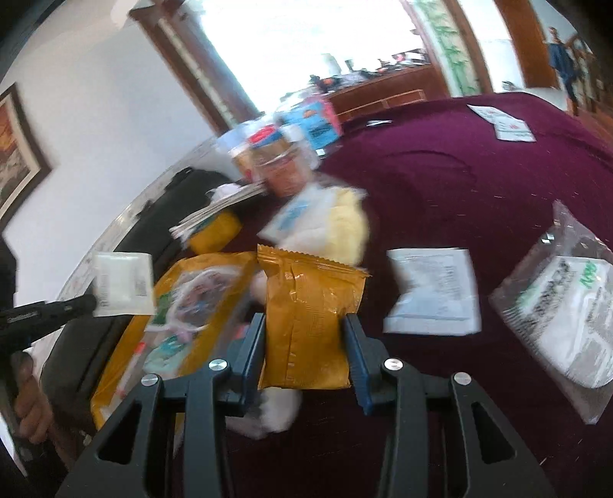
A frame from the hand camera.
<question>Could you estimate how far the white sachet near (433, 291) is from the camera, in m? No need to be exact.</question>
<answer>0.16 metres</answer>
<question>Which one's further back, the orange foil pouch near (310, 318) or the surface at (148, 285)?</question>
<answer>the surface at (148, 285)</answer>
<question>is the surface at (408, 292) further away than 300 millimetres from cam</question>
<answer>no</answer>
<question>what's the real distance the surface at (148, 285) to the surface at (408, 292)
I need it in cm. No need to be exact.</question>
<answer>28 centimetres</answer>
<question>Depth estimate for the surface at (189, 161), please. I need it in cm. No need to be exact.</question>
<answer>149 centimetres</answer>
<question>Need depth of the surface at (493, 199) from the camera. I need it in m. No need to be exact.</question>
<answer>0.19 metres</answer>
